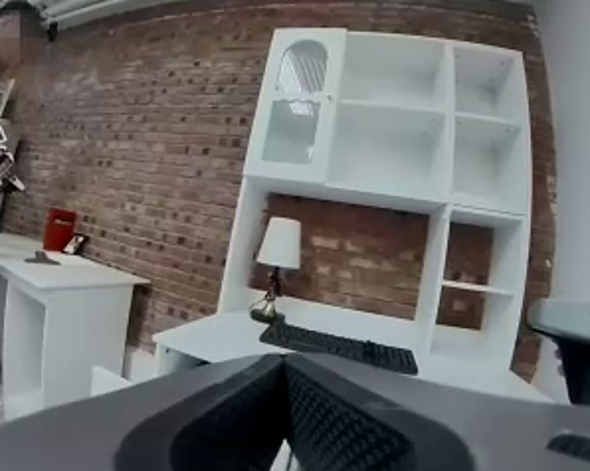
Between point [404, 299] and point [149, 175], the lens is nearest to point [404, 299].
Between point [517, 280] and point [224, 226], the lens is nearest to point [517, 280].
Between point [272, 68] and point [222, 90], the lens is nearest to point [272, 68].
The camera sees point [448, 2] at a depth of 1.26 m.
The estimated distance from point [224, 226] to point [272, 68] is 0.74 m.
